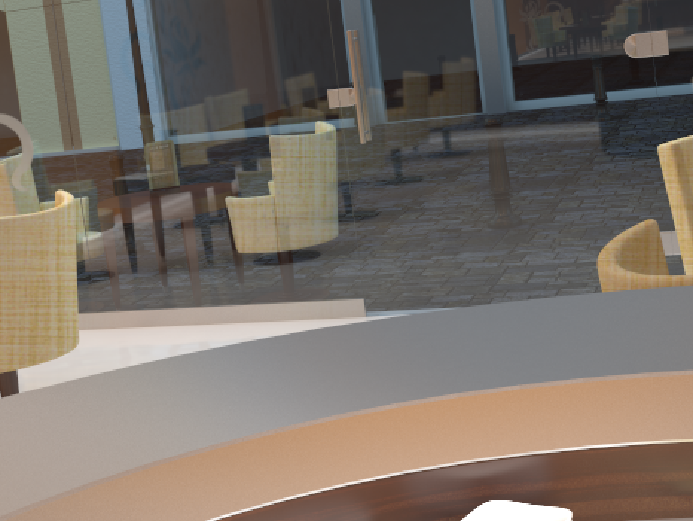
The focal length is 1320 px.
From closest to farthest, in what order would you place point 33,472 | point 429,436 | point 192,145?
point 33,472 → point 429,436 → point 192,145

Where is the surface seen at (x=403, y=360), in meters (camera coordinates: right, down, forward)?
(0.09, 0.15, 2.05)

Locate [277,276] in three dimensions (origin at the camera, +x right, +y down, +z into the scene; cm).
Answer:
(-39, 8, 735)

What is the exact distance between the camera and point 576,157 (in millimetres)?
6735

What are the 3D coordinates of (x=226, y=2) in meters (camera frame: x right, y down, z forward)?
(-0.65, -1.41, 7.09)

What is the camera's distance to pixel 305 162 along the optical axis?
7.16 metres

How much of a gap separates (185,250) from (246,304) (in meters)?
0.46

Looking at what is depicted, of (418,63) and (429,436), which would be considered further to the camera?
(418,63)

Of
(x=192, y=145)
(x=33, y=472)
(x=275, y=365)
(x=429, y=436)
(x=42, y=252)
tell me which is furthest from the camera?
(x=192, y=145)

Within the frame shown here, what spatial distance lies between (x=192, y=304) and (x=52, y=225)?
6.85 feet

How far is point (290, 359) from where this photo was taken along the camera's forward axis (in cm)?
214

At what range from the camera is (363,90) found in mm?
6980

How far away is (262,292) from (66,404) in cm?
536

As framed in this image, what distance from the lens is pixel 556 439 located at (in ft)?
6.12

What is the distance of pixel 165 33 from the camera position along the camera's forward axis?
23.7 feet

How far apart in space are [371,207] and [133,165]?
1.42 meters

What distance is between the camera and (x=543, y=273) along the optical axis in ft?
22.7

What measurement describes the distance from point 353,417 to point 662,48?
5.08 meters

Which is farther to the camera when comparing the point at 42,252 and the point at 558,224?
the point at 558,224

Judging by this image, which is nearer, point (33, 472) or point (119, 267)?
point (33, 472)

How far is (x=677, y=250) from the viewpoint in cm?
669

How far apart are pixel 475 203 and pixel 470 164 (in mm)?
205

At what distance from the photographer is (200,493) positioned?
5.74ft
